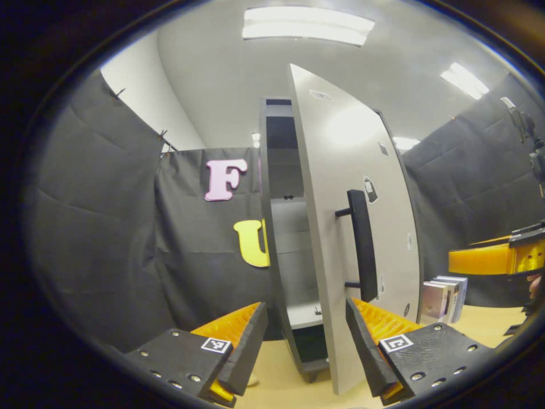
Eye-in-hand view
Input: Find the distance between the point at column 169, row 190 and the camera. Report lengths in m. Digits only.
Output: 1.082
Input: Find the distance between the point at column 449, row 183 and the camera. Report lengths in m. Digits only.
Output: 0.778
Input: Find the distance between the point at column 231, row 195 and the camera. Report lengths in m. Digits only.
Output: 1.119
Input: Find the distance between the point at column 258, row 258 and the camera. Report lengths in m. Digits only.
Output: 0.963
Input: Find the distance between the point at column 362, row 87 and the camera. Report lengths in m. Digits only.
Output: 1.597
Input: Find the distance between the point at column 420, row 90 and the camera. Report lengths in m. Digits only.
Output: 1.276
